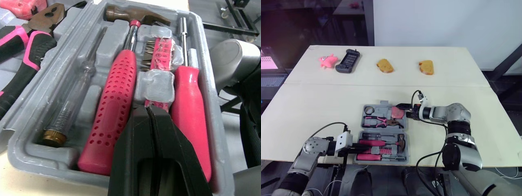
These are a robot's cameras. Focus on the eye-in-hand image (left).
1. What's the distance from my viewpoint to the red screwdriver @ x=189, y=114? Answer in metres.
That's 0.100 metres.
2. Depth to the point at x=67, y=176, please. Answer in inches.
It's roughly 3.0 inches from the lens.
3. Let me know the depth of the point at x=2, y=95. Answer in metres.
I'd say 0.101 metres.
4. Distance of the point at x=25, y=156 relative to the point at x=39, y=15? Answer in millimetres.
They're about 132 millimetres apart.
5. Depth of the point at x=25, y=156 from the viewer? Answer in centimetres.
Close to 7.8 centimetres.
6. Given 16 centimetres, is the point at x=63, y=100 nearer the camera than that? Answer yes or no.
Yes.
